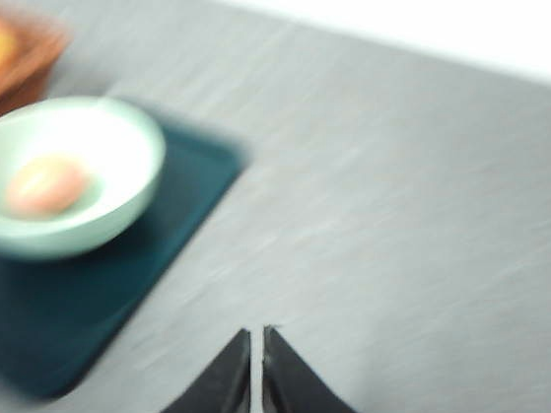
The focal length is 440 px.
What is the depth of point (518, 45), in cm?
56.8
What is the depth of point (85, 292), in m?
0.31
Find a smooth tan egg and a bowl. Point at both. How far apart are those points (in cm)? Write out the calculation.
Smooth tan egg: pixel (48, 184), depth ≈ 32.3 cm
Bowl: pixel (107, 133), depth ≈ 35.7 cm
Gap across the image ≈ 5.5 cm
Depth gap = 35.7 − 32.3 = 3.4 cm
Total distance = √(gap across the image² + depth gap²) = √(5.5² + 3.4²) = 6.5 cm
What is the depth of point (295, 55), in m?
0.59
